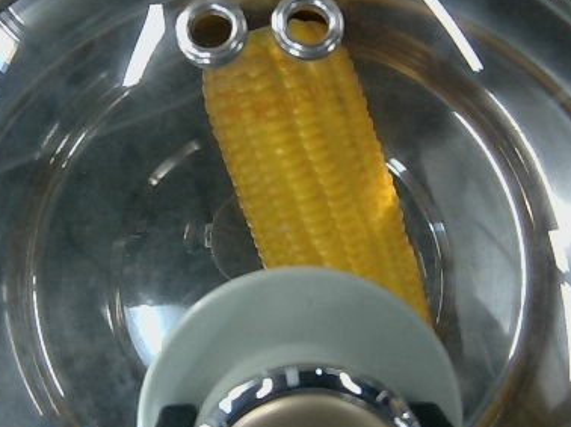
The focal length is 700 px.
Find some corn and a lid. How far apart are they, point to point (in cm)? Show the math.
Corn: at (292, 124), depth ≈ 21.5 cm
Lid: at (43, 213), depth ≈ 23.5 cm
Gap in the image plane ≈ 8.7 cm
Depth gap = 23.5 − 21.5 = 2.0 cm
Straight-line distance = √(gap in the image plane² + depth gap²) = √(8.7² + 2.0²) = 8.9 cm
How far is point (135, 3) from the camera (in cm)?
18.9
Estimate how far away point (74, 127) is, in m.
0.220
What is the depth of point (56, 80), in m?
0.197
